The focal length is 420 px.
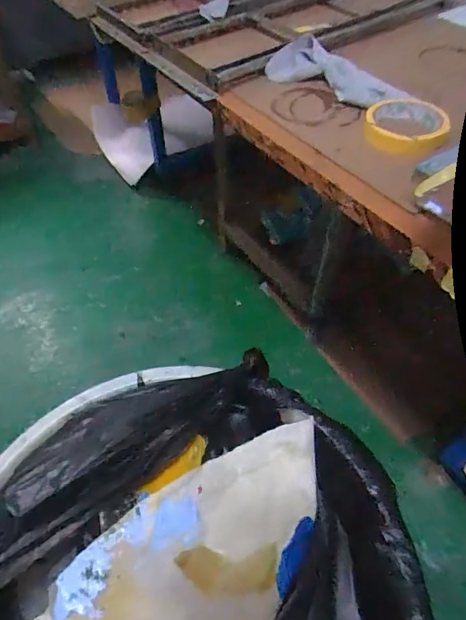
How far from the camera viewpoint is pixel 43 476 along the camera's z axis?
0.431 meters

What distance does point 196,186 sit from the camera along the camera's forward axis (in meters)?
1.685

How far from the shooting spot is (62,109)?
2016 millimetres

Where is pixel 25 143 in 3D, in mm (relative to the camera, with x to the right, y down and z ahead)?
(-1026, -825, 2052)

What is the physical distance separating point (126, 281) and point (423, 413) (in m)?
1.029

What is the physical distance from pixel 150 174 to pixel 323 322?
104.1 centimetres

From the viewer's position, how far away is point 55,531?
40.7 cm

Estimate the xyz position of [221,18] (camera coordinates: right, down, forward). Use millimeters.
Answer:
(-20, -498, 709)

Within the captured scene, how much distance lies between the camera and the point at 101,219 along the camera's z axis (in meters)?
1.841

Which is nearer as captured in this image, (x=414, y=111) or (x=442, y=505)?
(x=414, y=111)

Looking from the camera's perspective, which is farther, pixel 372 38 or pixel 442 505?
pixel 442 505

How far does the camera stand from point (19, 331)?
52.84 inches

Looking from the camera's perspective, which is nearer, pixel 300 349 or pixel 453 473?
pixel 453 473

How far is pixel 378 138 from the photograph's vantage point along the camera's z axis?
0.489 meters

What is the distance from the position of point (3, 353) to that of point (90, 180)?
3.244 ft

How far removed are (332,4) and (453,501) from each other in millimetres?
1073

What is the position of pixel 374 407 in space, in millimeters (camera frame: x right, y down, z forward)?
(371, 255, 1092)

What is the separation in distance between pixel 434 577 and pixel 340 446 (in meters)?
0.652

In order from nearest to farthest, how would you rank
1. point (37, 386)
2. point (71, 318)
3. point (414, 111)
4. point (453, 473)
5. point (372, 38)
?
point (414, 111) → point (372, 38) → point (453, 473) → point (37, 386) → point (71, 318)

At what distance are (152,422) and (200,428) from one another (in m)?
0.057

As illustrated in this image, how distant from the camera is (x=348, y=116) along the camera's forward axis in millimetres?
548

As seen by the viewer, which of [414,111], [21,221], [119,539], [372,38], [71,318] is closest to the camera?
[119,539]

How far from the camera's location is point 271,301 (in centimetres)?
130.1
